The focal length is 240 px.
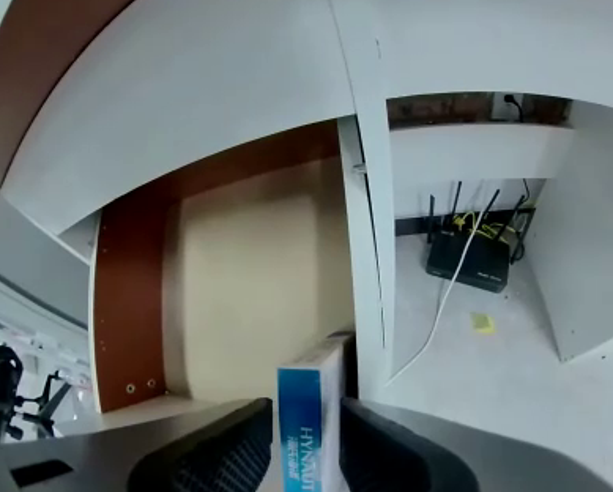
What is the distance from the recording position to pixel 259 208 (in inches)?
12.06

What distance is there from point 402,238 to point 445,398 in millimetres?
621

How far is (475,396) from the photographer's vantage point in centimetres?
54.9

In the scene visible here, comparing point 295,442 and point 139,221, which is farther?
point 139,221

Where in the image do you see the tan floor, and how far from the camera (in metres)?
[252,268], 0.293 metres

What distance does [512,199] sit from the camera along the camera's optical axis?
67.9 cm

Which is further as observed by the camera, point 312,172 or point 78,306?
point 78,306

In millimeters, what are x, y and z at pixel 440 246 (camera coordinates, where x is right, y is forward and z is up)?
(504, 847, 7)

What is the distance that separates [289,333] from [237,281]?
0.094 meters

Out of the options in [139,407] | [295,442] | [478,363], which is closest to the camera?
[295,442]

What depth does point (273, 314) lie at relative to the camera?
0.896 ft

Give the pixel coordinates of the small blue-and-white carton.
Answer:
[303,467]

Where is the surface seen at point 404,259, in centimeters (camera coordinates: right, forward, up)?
(38.5, 91.3, -4.7)

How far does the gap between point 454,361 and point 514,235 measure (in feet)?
1.748

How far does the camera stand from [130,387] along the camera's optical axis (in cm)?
23.0

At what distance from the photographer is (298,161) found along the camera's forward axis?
0.298 m

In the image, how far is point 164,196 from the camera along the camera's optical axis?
12.72 inches

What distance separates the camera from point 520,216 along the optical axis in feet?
2.331

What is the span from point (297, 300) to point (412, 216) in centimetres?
71.4
